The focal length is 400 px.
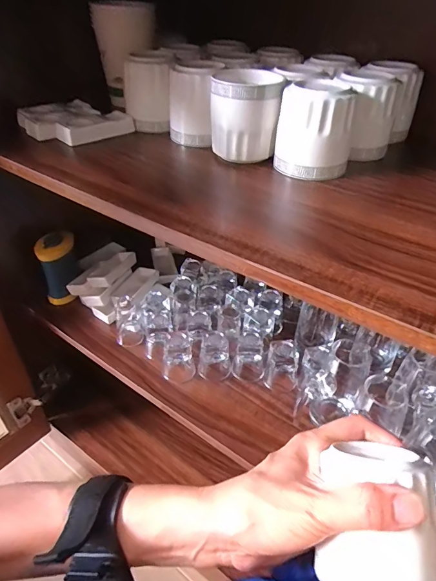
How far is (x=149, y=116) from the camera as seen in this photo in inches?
16.44

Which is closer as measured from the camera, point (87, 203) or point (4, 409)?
point (87, 203)

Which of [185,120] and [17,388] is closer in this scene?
[185,120]

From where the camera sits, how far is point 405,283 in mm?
226

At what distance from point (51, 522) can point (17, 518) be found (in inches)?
0.87

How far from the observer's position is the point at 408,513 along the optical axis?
0.619ft

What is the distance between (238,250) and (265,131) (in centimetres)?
15.3

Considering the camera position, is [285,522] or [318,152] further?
[318,152]

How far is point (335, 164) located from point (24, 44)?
47.5 cm

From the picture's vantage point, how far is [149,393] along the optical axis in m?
0.460

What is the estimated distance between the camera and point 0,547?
24.7 centimetres

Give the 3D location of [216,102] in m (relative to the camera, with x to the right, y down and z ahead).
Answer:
(-0.001, -0.162, 0.342)

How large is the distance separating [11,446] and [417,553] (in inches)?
24.36

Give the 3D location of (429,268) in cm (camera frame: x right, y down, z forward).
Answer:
(12.7, -1.3, 23.6)

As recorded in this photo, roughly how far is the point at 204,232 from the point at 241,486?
158 mm

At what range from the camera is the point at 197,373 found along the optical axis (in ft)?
1.531

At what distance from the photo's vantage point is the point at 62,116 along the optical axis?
1.395 ft

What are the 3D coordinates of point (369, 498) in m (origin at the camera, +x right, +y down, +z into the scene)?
(0.073, 0.101, 0.191)

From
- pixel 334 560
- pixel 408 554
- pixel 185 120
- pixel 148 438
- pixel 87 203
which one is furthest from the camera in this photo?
pixel 148 438

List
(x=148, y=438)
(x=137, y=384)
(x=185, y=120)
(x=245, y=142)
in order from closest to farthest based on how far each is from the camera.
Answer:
(x=245, y=142), (x=185, y=120), (x=137, y=384), (x=148, y=438)

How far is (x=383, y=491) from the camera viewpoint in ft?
0.633

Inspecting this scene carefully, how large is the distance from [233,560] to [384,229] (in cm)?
22.9

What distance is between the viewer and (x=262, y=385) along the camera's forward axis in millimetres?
451
